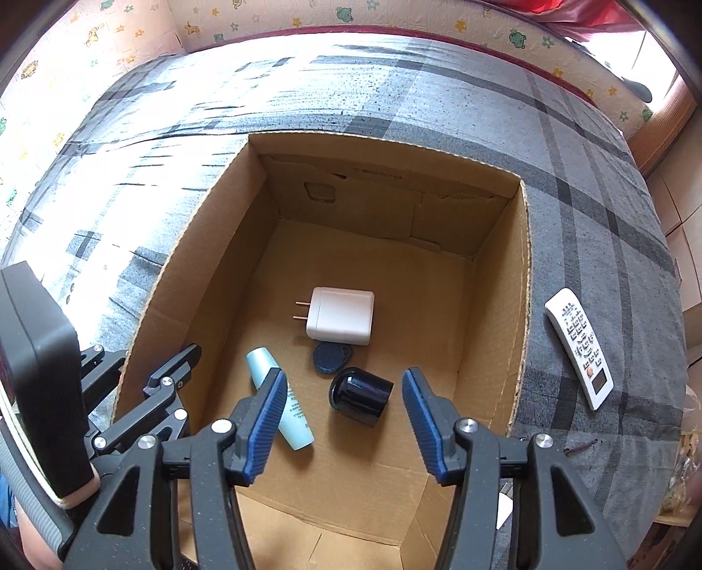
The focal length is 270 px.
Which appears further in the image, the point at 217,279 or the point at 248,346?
the point at 248,346

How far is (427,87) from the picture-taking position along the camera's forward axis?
14.53 inches

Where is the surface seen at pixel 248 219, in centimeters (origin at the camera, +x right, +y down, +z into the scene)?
(-8.5, -7.4, 21.5)

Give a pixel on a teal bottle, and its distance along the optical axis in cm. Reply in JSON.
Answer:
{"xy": [295, 425], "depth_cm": 18.6}

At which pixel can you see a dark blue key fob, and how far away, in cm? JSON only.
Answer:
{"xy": [331, 359], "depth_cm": 22.1}

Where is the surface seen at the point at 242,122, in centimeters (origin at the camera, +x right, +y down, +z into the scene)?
(-18.2, -31.8, 36.9)

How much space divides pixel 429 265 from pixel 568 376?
191 millimetres

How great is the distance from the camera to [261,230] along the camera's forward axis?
24.7cm

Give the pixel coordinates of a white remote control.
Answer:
[578,348]

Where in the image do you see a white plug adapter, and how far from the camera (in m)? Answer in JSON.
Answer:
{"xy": [342, 316], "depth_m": 0.209}

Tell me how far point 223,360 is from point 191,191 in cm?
25.4

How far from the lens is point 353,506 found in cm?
18.1

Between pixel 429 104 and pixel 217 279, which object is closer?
pixel 217 279

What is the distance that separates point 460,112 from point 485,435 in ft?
1.57

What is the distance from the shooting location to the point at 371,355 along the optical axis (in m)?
0.22

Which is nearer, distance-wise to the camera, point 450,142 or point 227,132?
point 450,142

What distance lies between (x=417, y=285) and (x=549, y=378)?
0.545 ft

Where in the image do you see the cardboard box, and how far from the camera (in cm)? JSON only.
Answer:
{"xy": [521, 280], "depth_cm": 12.9}

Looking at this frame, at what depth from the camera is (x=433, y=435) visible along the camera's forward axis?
0.07 m

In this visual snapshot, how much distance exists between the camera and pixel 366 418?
18.4cm

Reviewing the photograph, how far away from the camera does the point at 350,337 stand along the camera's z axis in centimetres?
20.7

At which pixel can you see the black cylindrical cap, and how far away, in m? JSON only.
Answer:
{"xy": [360, 394], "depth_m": 0.181}

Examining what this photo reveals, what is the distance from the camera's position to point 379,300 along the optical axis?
0.24 meters
